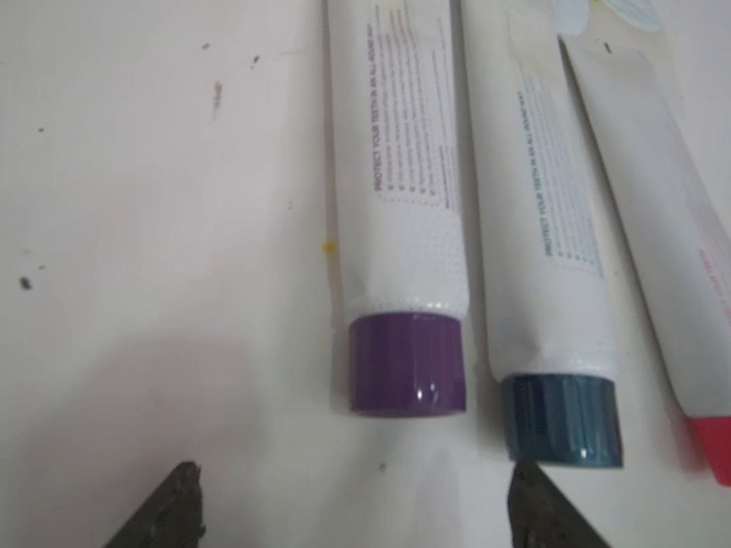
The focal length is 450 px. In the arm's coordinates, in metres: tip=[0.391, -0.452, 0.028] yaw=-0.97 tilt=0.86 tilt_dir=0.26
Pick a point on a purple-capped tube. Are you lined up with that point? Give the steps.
Purple-capped tube: at (392, 123)
Spot straight below the gripper: (340, 480)
Offset right in the picture ≈ 0.007 m
Offset up in the picture ≈ 0.085 m
Picture right, in the arm's axes = (cos(yaw), sin(yaw)) = (cos(-0.97), sin(-0.97)) = (0.565, -0.825)
Picture up, in the arm's axes = (-sin(yaw), cos(yaw)) = (0.825, 0.565)
Move = offset right × picture right + offset up × picture up = 0.007 × (0.565, -0.825) + 0.085 × (0.825, 0.565) = (0.074, 0.042) m
Goal = tip + move = (0.391, -0.452) + (0.074, 0.042) = (0.465, -0.410) m
Length of the move = √(0.074² + 0.042²) = 0.085 m
Lined up (within 0.02 m)? 0.085 ≥ 0.02, so no
